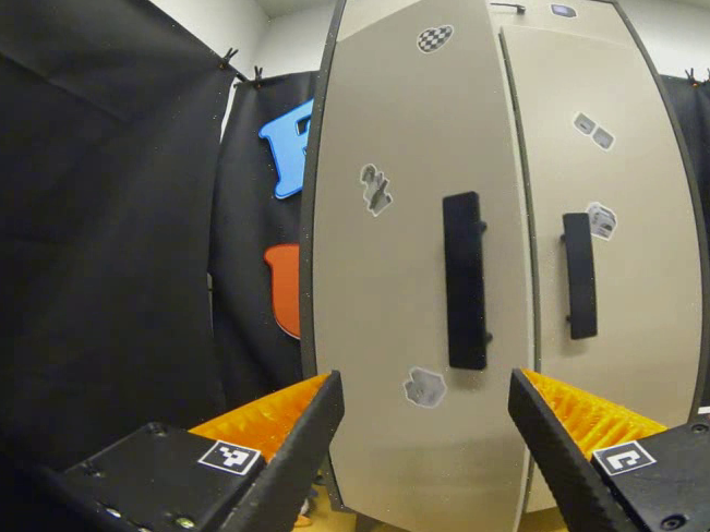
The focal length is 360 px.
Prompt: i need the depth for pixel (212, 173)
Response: 0.978 m

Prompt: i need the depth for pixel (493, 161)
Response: 0.274 m

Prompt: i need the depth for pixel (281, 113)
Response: 1.033 m

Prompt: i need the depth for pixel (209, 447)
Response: 0.082 m

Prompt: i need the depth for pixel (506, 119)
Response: 0.266 m

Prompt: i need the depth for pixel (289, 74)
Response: 1.036 m

